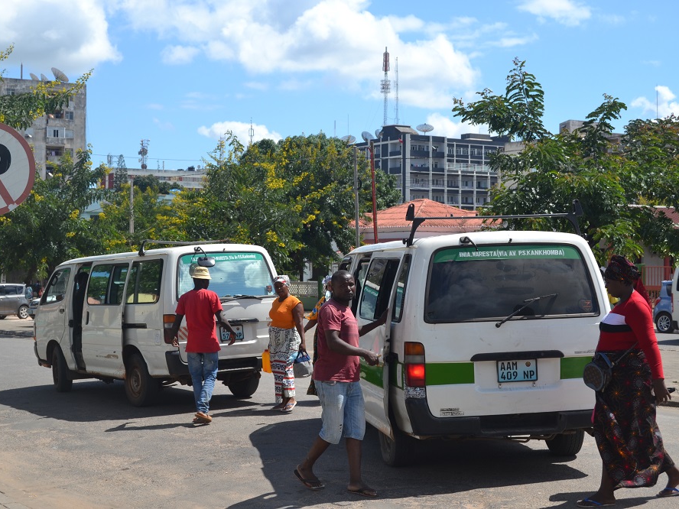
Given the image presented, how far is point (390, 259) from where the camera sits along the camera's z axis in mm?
7657

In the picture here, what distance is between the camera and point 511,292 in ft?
22.5

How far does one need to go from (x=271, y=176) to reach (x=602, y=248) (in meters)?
21.2

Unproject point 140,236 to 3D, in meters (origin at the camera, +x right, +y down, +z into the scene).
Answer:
(-7.80, -0.70, 33.97)

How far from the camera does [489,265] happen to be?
6.89 m

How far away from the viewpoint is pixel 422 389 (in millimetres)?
6590

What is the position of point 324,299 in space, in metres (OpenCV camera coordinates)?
(-0.22, 0.66, 12.61)

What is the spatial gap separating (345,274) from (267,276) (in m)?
5.03

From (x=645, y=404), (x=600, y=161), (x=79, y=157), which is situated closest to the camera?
(x=645, y=404)

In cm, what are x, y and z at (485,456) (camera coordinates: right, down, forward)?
(133, 185, 798)

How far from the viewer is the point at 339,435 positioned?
259 inches

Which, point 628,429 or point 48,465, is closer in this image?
point 628,429

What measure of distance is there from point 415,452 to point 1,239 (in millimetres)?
28880

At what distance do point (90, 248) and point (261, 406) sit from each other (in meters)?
23.9

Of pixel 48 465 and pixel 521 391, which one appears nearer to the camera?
pixel 521 391

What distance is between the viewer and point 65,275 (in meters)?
13.5

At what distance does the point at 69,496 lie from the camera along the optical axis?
276 inches

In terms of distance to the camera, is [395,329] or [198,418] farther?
[198,418]

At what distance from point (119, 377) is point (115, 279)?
1.36m

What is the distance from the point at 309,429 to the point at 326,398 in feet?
10.2

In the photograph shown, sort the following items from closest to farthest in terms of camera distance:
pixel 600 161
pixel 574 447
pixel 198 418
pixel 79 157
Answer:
pixel 574 447 < pixel 198 418 < pixel 600 161 < pixel 79 157

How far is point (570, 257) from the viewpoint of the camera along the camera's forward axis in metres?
7.02

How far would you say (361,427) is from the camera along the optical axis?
662cm
